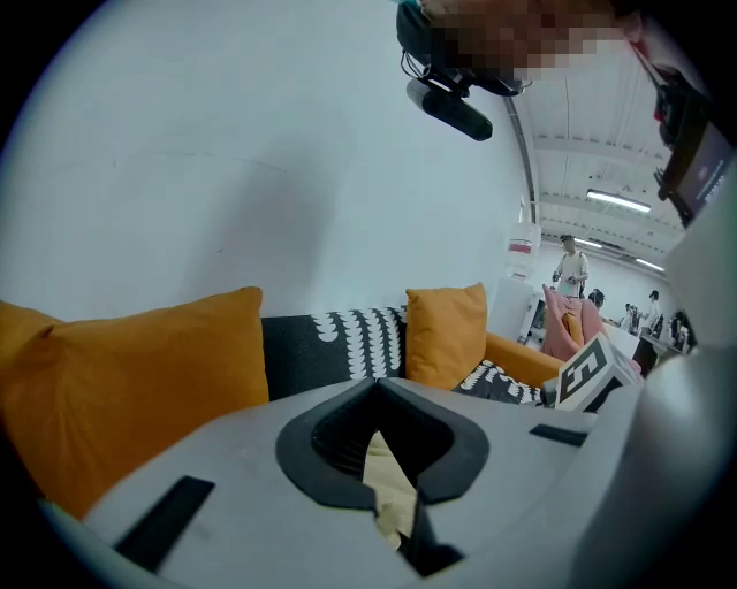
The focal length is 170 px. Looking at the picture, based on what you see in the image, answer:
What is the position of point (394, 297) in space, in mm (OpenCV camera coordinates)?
(76, 12, 553)

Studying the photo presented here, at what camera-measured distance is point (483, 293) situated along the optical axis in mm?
670

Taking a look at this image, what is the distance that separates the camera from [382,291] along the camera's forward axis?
517 millimetres

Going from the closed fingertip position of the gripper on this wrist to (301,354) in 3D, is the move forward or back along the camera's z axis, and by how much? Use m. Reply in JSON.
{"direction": "forward", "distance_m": 0.204}

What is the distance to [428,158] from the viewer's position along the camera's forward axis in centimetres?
47.7

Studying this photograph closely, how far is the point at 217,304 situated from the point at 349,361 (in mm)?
292

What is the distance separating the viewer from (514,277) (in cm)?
108.9

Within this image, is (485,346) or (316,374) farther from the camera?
(485,346)

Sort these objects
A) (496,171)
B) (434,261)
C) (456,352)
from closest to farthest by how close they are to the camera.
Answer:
(456,352)
(434,261)
(496,171)

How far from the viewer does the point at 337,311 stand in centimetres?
42.9

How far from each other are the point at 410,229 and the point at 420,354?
1.236ft

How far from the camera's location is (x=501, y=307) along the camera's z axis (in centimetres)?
113.1

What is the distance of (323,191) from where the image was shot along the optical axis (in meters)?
0.33

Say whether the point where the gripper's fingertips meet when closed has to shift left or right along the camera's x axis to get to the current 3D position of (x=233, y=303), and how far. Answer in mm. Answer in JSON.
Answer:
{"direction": "left", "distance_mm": 166}

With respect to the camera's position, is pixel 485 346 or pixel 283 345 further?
pixel 485 346

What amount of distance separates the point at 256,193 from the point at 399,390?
1.196ft

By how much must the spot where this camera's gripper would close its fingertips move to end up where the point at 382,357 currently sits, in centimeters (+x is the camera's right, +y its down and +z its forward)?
(2.4, 11.5, 33.2)

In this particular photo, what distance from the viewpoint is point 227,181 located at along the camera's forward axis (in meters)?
0.22

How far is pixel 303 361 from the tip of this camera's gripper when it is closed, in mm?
261

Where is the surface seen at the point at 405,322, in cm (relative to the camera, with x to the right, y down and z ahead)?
(10.6, 8.9, 51.6)

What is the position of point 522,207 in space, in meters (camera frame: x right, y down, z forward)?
(1.858, -1.059, 1.600)

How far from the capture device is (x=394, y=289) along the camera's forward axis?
1.791 ft

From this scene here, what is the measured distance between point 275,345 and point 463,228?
2.843 feet

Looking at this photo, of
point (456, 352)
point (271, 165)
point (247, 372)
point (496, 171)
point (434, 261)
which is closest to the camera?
point (247, 372)

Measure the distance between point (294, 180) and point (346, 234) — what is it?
0.535ft

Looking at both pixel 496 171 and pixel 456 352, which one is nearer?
pixel 456 352

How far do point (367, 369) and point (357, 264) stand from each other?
26.8 centimetres
